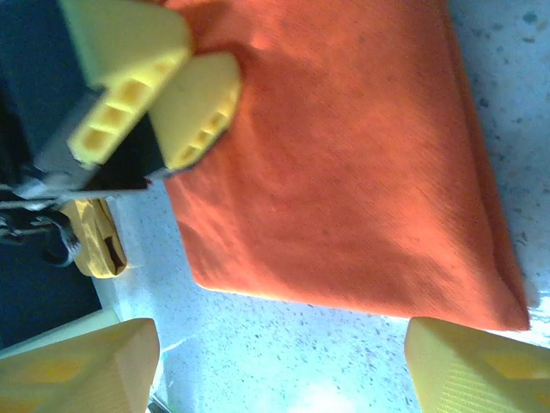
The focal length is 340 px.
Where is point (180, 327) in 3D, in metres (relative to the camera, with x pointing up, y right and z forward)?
(-0.132, -0.109, 0.378)

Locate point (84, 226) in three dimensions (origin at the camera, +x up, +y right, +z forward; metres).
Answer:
(-0.024, -0.280, 0.488)

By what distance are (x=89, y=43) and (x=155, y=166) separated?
8.0cm

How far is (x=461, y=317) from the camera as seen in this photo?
0.390 feet

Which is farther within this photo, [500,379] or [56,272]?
[56,272]

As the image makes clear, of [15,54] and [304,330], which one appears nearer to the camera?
[15,54]

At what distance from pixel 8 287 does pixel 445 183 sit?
79.9cm

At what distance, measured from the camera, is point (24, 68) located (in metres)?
0.11

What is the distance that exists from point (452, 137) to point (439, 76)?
0.02m

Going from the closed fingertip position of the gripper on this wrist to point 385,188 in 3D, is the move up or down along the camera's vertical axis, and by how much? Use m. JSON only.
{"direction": "up", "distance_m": 0.043}

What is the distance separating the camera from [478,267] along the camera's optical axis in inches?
4.38

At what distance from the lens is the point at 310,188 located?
0.15 m

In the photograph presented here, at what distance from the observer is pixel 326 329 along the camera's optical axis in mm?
197

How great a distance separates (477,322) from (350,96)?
0.306 ft

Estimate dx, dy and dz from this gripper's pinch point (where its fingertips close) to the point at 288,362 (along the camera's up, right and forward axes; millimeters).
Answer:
(-73, 7, 143)

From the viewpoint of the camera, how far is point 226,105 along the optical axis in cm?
16.6

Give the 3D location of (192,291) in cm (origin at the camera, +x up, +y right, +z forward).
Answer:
(-7.8, -8.1, 32.5)

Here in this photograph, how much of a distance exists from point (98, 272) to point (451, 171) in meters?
0.51

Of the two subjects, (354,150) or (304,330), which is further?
(304,330)

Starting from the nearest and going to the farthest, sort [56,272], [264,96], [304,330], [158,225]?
[264,96] → [304,330] → [158,225] → [56,272]

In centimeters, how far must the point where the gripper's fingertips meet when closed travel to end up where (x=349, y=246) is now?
6.3

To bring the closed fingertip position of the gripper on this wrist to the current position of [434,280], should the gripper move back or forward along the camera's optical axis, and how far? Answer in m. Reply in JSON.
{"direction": "forward", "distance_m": 0.029}

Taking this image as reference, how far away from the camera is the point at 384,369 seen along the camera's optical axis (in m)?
0.17

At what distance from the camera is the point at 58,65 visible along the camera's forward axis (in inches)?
4.20

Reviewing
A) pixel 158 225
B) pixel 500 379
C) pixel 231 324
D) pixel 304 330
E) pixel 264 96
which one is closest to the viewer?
pixel 500 379

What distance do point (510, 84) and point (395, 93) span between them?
0.03m

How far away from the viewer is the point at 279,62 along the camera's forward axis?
0.15m
